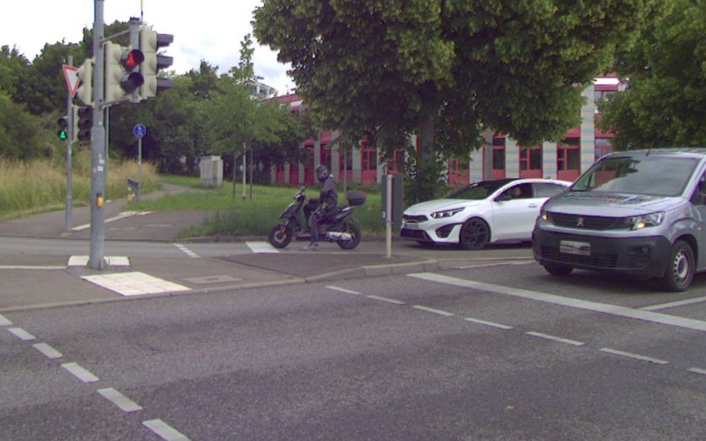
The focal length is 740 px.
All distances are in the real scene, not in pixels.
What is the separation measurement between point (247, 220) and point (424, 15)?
235 inches

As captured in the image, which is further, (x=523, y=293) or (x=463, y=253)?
(x=463, y=253)

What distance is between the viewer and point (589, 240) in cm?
1017

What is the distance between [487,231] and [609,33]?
566cm

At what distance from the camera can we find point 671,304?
8878mm

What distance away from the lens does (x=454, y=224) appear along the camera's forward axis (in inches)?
585

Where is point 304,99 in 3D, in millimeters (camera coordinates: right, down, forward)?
(-1378, -3242, 20511)

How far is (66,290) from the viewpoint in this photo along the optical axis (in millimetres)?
8032

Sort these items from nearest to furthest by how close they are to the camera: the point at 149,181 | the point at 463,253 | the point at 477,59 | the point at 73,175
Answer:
1. the point at 463,253
2. the point at 477,59
3. the point at 73,175
4. the point at 149,181

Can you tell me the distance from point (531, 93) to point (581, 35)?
3150 mm

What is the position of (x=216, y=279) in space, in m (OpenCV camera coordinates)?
(-1.71, 0.72, 9.20)

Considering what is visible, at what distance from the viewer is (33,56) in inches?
2072

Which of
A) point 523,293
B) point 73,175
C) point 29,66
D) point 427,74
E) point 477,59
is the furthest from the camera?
point 29,66

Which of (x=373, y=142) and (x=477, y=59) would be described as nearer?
(x=477, y=59)

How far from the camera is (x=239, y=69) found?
1062 inches

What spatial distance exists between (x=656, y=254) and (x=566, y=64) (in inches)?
347

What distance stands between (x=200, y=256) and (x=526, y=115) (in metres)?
11.6

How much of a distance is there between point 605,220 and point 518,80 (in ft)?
29.7

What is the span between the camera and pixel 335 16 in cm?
1807

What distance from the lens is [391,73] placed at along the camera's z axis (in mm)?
19075

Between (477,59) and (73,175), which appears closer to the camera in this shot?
(477,59)

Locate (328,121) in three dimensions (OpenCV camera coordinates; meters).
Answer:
(-0.80, -2.94, 22.79)

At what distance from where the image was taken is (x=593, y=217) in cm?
1017
